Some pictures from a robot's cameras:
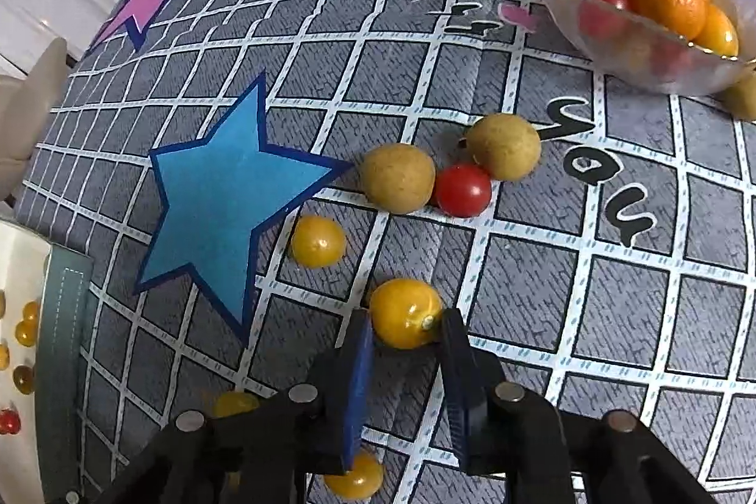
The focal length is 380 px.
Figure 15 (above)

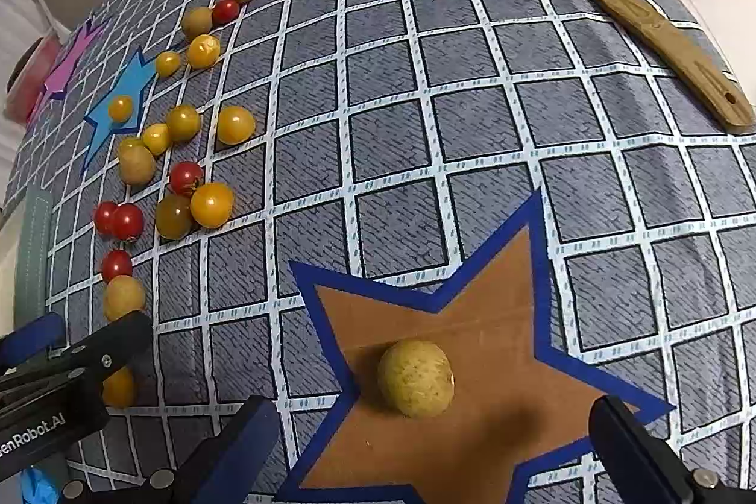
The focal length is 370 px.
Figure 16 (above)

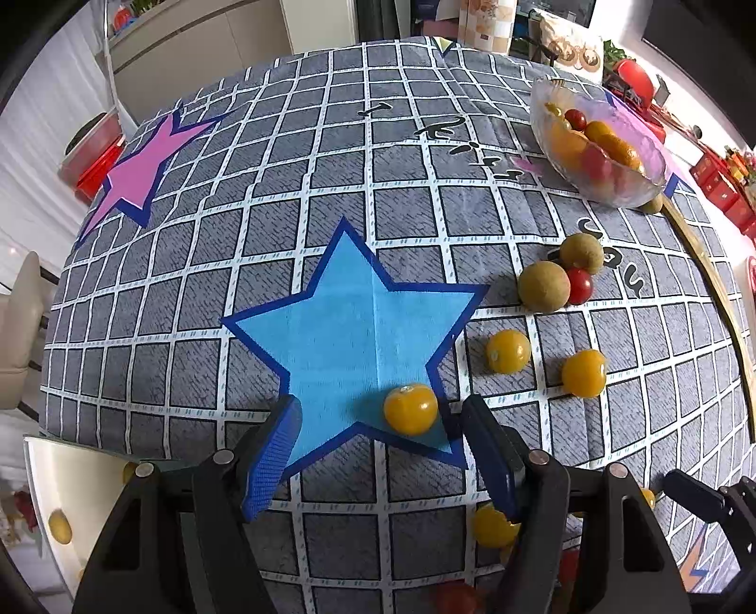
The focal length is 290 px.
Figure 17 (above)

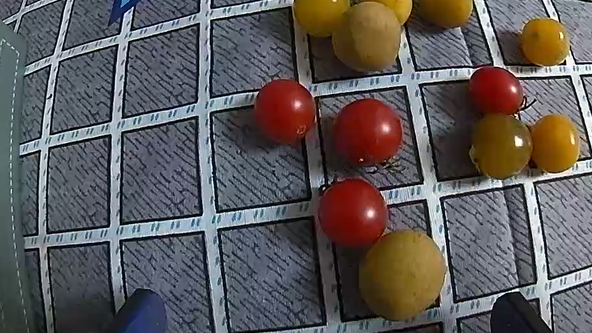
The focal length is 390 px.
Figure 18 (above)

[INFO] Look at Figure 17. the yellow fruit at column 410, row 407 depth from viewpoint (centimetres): 11
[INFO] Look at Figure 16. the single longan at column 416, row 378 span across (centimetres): 3
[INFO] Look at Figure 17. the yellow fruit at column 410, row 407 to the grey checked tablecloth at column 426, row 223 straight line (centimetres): 10
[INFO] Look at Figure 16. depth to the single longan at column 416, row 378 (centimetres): 14
